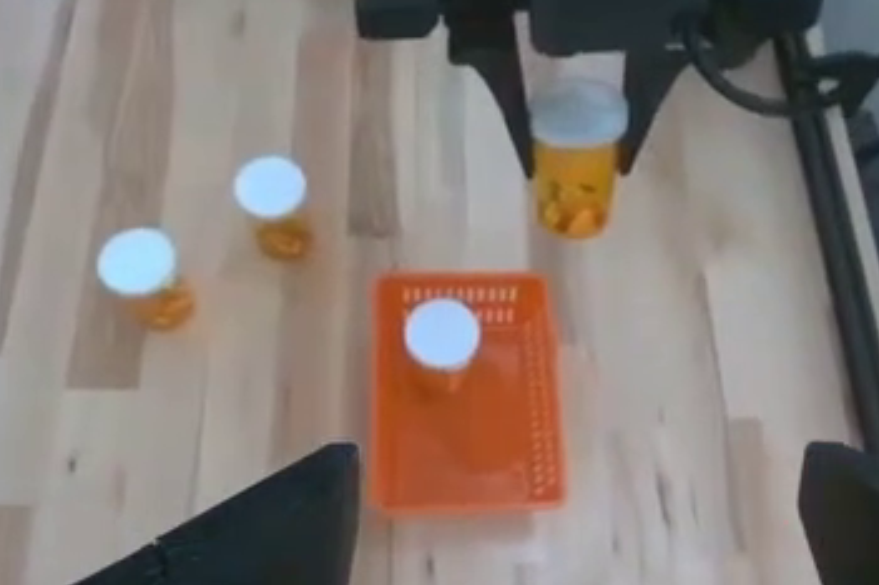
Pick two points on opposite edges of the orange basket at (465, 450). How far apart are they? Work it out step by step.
Physical span ≈ 15.2 cm
Opposite edges: (467, 274), (467, 513)
Apparent span = 513 - 274 = 239 px
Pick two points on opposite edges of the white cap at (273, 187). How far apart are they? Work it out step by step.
Physical span ≈ 4.5 cm
Opposite edges: (234, 187), (305, 187)
Apparent span = 305 - 234 = 71 px
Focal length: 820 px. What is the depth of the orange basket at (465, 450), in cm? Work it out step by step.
Depth = focal length · physical span / apparent span = 820 · 15.2 / 239 = 52.2 cm
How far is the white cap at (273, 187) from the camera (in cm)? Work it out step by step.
Depth = focal length · physical span / apparent span = 820 · 4.5 / 71 = 52.0 cm
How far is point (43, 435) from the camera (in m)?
0.512
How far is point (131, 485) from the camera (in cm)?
50.6
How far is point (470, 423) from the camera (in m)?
0.541
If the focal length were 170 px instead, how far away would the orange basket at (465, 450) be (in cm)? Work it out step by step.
Depth = focal length · physical span / apparent span = 170 · 15.2 / 239 = 10.8 cm
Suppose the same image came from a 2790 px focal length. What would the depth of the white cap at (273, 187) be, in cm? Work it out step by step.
Depth = focal length · physical span / apparent span = 2790 · 4.5 / 71 = 176.8 cm
